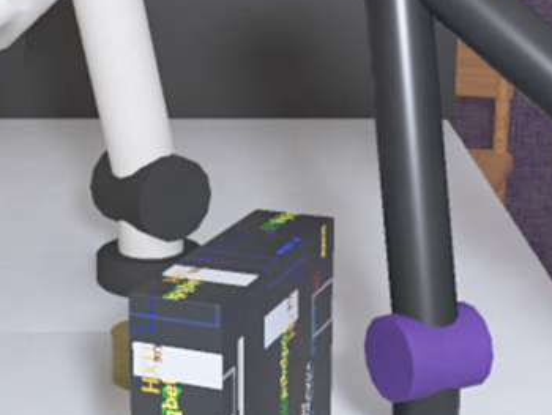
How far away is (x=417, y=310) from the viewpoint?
0.87 metres

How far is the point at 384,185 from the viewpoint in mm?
873

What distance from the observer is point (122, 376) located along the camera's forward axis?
1.09 m

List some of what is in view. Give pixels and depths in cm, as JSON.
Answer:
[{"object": "box", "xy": [229, 385], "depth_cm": 79.9}]

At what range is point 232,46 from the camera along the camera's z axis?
6.906 feet

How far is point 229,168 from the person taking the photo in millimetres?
1822

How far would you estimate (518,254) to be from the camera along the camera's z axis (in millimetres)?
1455

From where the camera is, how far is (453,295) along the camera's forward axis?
877 mm

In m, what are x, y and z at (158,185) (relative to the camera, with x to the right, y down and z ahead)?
(-0.110, -0.021, 1.278)

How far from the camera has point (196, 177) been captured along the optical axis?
1.30 meters
